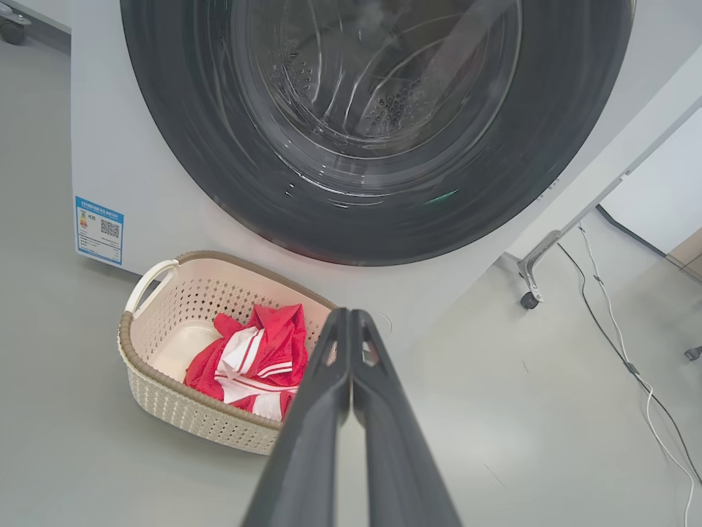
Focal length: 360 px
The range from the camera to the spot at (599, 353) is 117.3 centimetres.
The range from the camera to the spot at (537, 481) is 66.4 centimetres.
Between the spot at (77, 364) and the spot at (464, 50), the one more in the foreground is the spot at (464, 50).
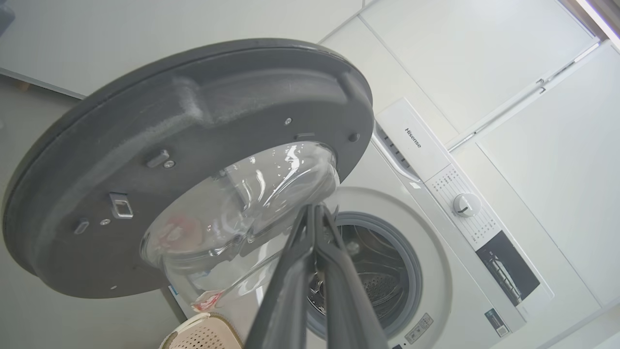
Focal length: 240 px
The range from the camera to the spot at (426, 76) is 86.4 centimetres.
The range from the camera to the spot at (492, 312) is 45.0 centimetres.
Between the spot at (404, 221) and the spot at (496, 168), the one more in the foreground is the spot at (404, 221).
